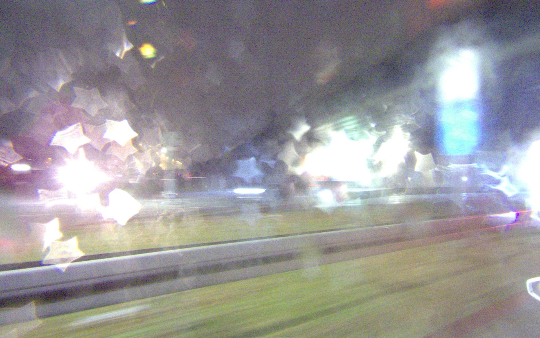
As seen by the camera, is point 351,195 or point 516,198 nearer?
point 351,195

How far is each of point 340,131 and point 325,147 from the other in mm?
3139

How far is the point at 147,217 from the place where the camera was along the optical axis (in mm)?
7132

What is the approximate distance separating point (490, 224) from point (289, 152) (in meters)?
23.0

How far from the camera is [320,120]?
21.9 meters

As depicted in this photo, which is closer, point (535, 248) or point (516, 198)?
point (535, 248)

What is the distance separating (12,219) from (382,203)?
1204cm

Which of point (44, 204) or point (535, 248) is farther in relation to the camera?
point (44, 204)

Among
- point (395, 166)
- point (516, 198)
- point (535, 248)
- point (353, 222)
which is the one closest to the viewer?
point (535, 248)

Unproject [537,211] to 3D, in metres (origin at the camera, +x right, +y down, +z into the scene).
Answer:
(4.76, 0.70, 4.97)

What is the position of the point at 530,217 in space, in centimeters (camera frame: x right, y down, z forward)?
(466, 80, 500)

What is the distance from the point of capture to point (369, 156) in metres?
30.9

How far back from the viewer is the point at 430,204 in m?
11.7

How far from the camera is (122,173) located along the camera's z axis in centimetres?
6712

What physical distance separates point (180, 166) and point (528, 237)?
51804 mm

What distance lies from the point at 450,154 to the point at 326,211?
15.2 ft

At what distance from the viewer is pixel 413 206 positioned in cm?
1101

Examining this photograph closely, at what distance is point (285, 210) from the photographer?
9.15 meters

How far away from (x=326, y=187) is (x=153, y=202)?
29.6 ft

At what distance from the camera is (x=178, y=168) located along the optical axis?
49555mm

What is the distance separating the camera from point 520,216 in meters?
4.75

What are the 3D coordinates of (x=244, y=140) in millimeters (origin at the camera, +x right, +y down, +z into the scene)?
(-4768, -5046, 48172)

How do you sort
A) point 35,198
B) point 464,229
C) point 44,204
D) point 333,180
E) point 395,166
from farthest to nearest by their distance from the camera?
point 395,166 → point 333,180 → point 35,198 → point 44,204 → point 464,229
